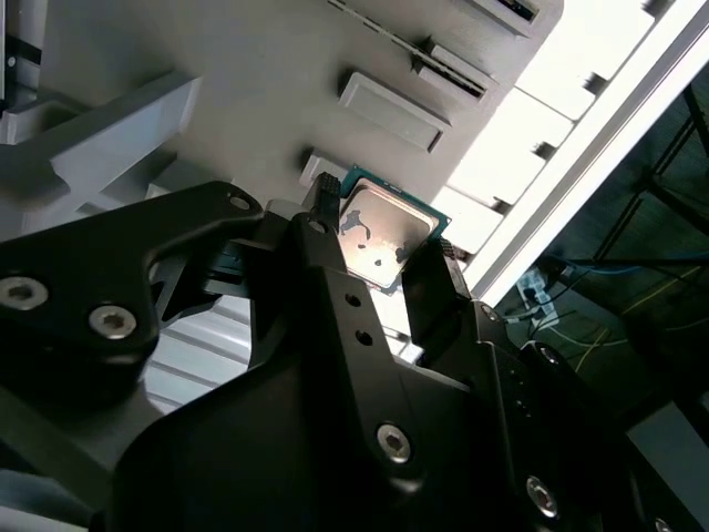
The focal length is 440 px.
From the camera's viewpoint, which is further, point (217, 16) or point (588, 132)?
point (588, 132)

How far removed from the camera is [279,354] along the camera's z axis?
0.093 meters

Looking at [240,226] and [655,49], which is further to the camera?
[655,49]

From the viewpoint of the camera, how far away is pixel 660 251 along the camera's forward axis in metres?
1.218

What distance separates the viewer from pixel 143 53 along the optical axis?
0.219 metres

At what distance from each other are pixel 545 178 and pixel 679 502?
203 millimetres

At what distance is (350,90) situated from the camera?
216mm

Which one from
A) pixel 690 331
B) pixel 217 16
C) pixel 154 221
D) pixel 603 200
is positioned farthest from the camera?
pixel 690 331

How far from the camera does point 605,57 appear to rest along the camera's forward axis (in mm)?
221

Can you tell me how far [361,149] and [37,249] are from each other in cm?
19.1

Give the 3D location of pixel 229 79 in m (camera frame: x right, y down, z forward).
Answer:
(-0.064, -0.095, 0.225)

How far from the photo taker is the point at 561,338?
140.5cm

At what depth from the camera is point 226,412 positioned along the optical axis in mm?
64

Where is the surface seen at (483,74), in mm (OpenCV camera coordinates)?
(60, -87, 201)

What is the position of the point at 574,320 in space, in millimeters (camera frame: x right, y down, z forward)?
(688, 179, 1358)

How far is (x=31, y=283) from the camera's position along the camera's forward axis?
63 millimetres

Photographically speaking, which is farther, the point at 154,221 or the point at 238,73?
the point at 238,73

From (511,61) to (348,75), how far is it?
8.1 centimetres

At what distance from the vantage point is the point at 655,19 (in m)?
0.212

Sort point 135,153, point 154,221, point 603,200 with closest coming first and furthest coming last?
point 154,221 < point 135,153 < point 603,200

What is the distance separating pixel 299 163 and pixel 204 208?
15.4 centimetres

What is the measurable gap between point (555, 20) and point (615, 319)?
136.1 centimetres

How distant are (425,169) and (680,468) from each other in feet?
5.573
